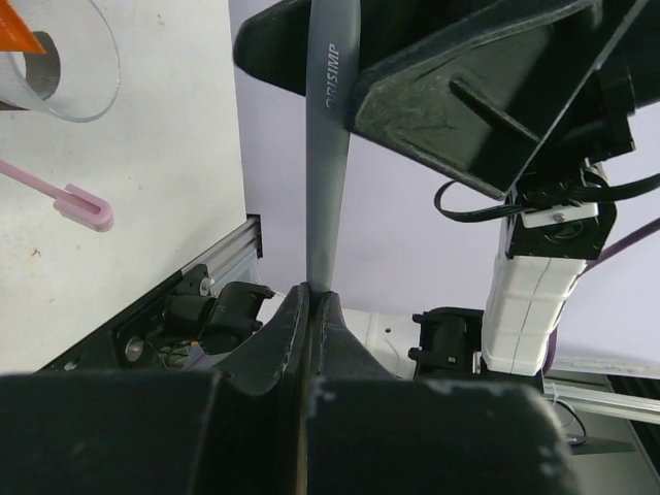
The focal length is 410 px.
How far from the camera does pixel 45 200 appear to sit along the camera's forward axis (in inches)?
14.31

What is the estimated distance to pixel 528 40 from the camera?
0.404ft

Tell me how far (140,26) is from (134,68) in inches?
1.96

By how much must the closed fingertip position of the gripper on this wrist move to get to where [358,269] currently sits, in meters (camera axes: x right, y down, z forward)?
(0.066, 0.018, 0.672)

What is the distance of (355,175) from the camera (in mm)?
741

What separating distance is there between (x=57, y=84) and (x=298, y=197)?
0.52 metres

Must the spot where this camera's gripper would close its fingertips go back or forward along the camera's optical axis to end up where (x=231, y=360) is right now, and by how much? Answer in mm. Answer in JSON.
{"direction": "back", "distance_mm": 66}

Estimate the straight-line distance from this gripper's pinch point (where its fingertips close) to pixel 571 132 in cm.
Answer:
19.2

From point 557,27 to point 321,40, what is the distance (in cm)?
7.8

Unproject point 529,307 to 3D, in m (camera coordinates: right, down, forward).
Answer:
(0.172, 0.047, 0.343)

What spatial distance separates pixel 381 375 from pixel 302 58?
0.353ft

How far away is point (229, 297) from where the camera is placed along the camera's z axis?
20.40 inches

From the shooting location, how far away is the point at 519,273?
318 millimetres

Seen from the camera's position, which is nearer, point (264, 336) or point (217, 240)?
point (264, 336)

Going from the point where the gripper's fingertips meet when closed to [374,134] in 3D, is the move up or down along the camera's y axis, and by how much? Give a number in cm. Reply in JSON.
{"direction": "up", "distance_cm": 4.6}

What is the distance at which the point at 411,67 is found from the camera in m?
0.10

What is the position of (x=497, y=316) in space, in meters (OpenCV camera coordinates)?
(0.154, 0.058, 0.366)

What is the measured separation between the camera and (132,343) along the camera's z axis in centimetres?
48.0

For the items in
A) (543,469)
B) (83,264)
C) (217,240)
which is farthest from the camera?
(217,240)

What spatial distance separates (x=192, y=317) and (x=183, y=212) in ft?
0.49

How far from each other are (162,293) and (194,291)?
0.217 feet

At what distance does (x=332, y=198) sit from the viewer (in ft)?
0.43

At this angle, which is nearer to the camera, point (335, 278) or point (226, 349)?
point (226, 349)

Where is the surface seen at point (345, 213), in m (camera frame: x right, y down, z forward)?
(0.035, -0.073, 0.777)

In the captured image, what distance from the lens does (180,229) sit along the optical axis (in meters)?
0.57

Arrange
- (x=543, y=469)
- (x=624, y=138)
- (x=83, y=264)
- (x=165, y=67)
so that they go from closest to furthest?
(x=543, y=469), (x=624, y=138), (x=83, y=264), (x=165, y=67)

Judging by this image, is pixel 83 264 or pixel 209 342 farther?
pixel 209 342
